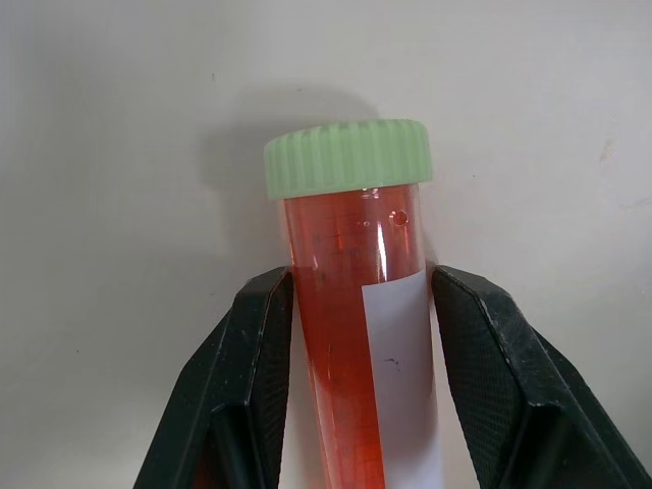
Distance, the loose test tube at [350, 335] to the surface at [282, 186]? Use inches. 1.4 inches
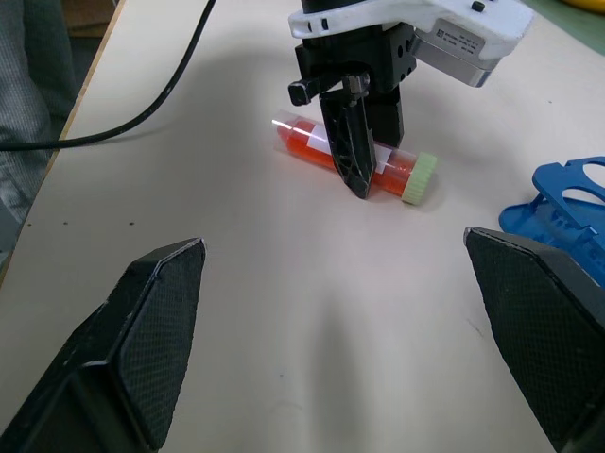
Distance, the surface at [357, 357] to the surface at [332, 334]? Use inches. 0.6 inches
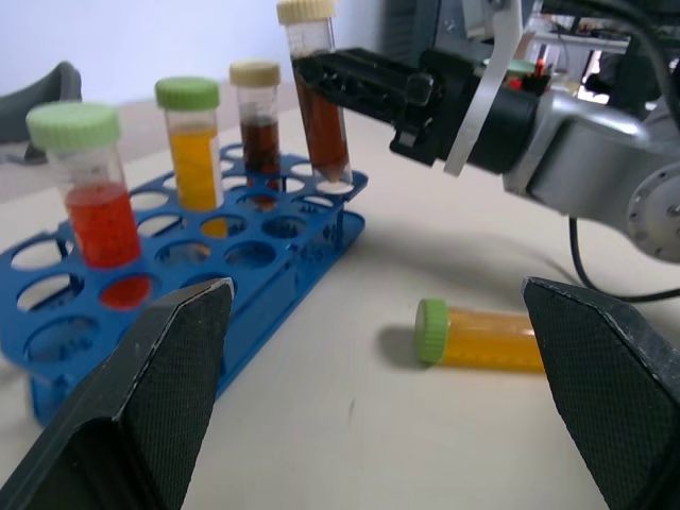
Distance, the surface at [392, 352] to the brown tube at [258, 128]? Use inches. 7.2 inches
